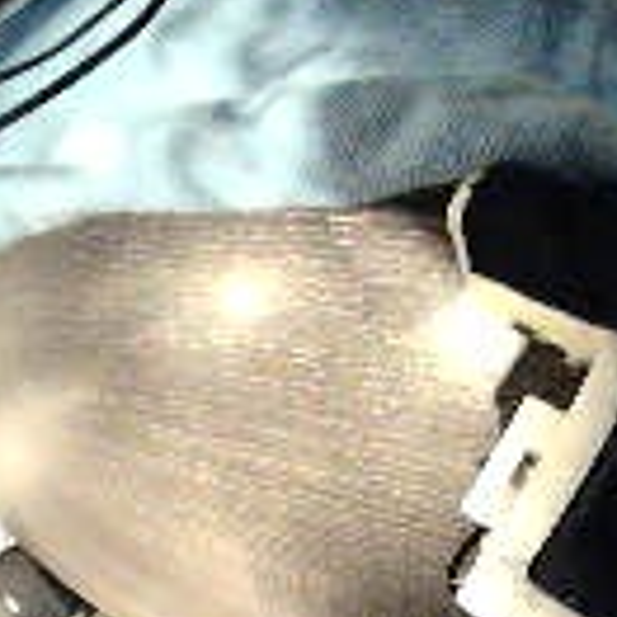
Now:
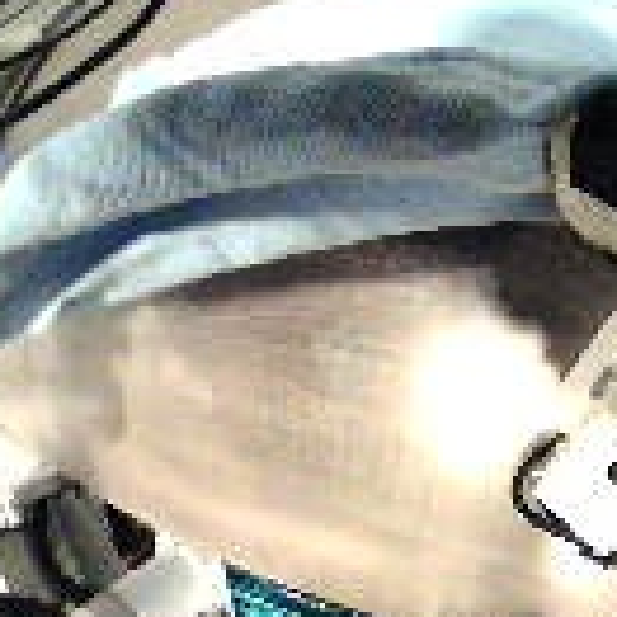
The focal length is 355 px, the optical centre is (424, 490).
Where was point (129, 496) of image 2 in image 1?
[80, 581]
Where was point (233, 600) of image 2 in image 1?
out of view
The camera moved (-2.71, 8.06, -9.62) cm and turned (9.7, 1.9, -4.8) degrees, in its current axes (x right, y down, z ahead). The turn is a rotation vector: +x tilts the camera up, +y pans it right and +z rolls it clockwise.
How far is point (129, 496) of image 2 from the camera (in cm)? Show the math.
Match in image 1: (80, 581)
Lens distortion: too large to triangulate
Depth by eye ≈ 29.7 cm
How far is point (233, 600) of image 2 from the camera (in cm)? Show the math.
Match in image 1: out of view, so can't triangulate
Depth by eye ≈ 43.0 cm
